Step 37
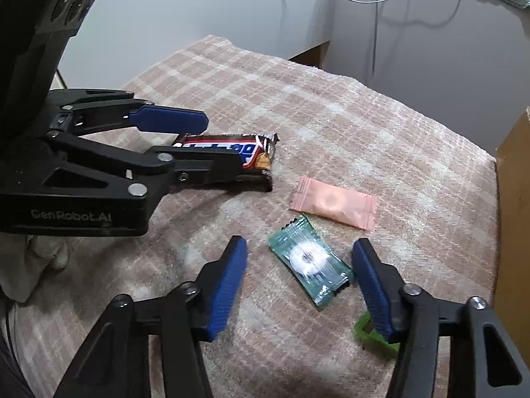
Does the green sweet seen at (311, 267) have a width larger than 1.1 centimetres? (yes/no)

Yes.

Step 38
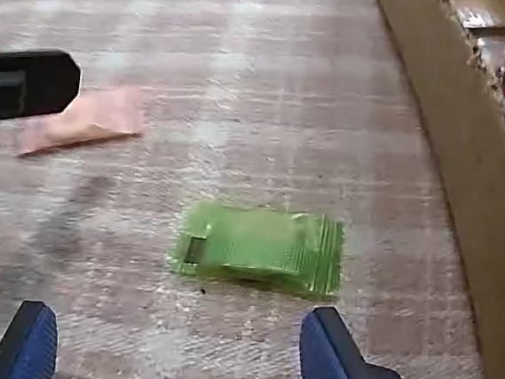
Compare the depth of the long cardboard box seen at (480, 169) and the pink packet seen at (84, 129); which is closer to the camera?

The long cardboard box.

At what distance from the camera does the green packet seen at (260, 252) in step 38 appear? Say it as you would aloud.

Fifteen centimetres.

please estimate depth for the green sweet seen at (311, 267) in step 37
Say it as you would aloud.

Eleven centimetres.

